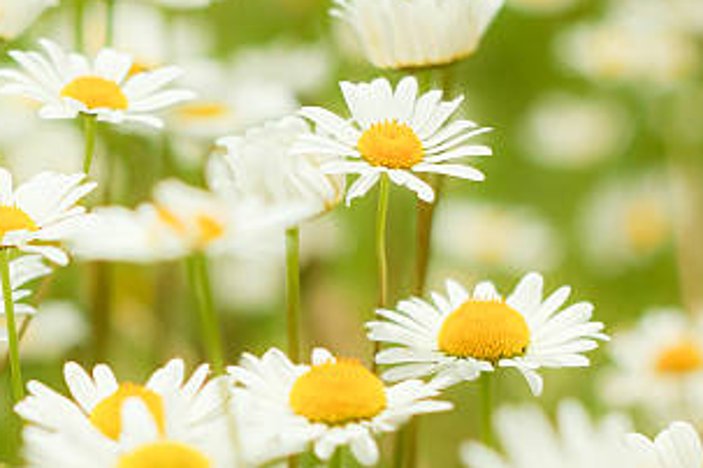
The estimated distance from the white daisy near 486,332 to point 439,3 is 8.6 centimeters.
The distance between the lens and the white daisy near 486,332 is 39.2 centimeters.
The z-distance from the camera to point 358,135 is 40.7 centimeters.
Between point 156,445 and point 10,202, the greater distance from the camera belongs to point 10,202.
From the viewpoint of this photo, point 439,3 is 44.6 centimeters away.
